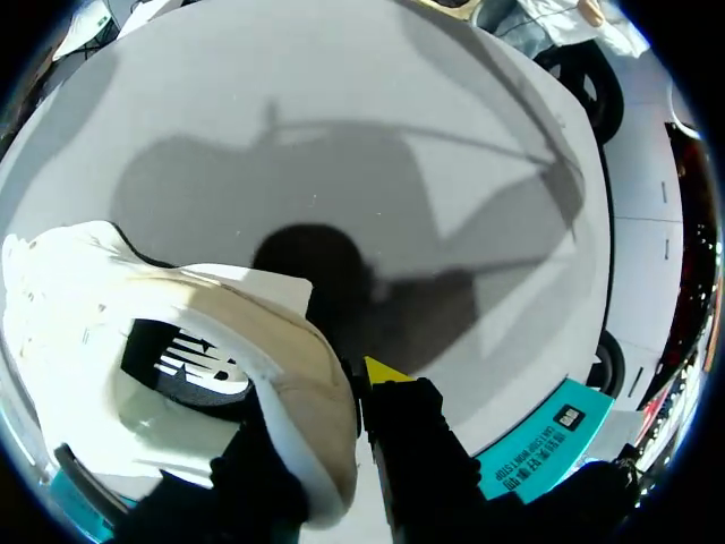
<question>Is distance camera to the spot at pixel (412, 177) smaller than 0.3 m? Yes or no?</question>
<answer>yes</answer>
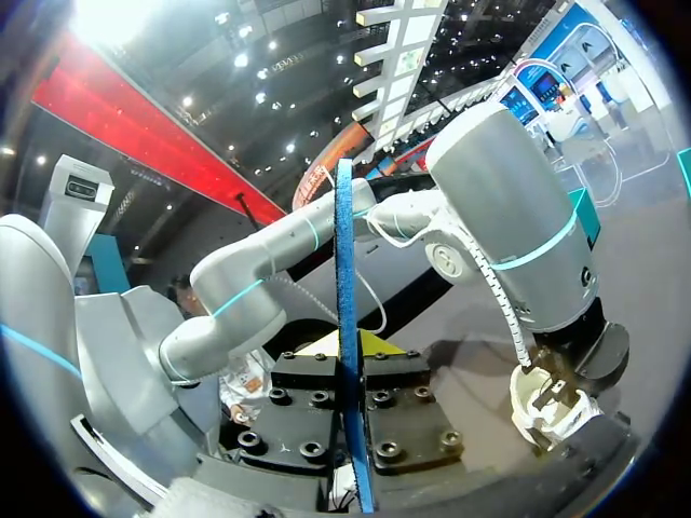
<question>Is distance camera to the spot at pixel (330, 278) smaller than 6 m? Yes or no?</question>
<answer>yes</answer>
